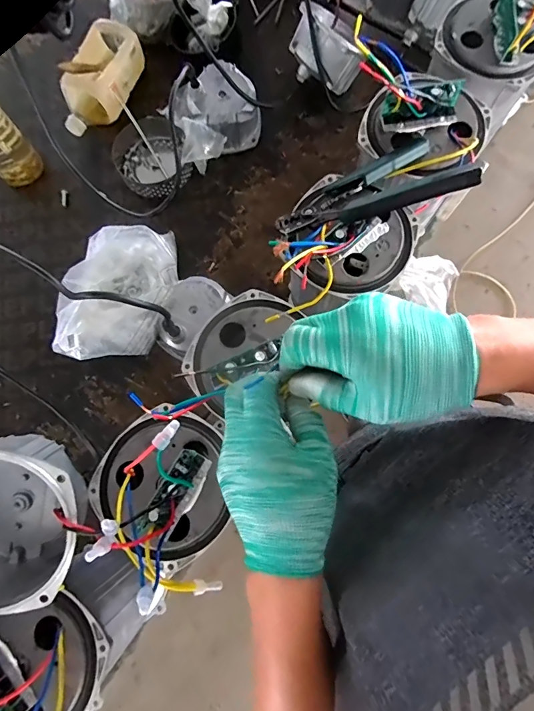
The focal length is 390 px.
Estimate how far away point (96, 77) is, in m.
0.674
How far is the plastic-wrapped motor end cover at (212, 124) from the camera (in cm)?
68.4
